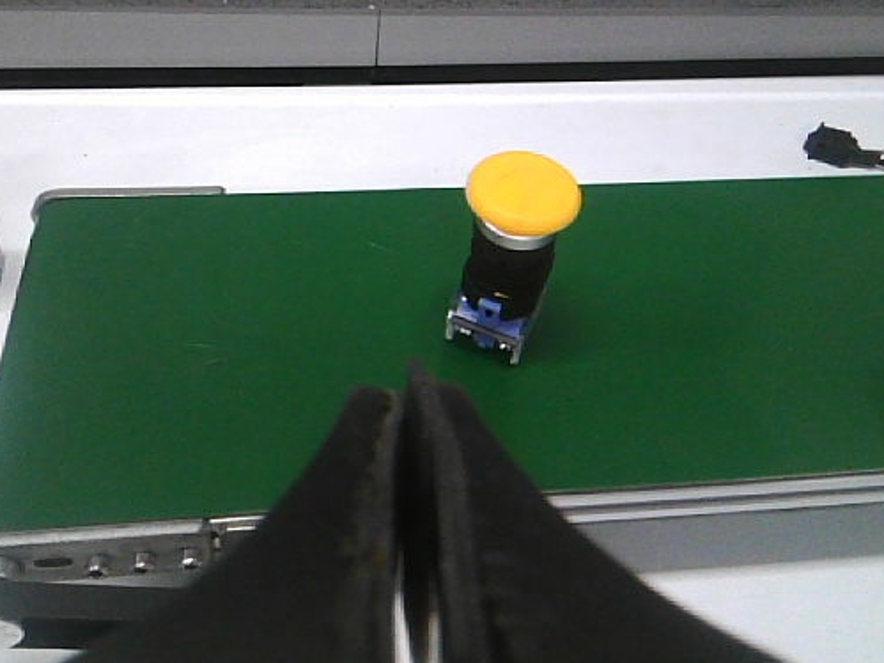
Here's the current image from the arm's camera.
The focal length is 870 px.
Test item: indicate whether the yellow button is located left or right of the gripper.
Right.
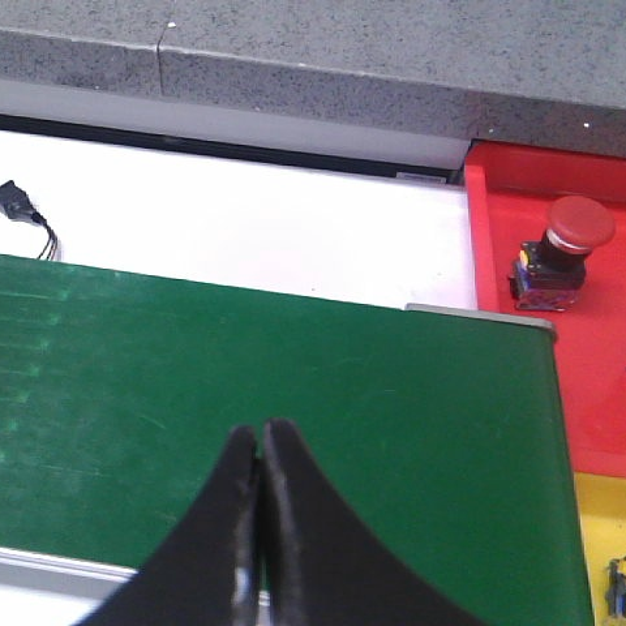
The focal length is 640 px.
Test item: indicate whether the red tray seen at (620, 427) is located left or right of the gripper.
Right.
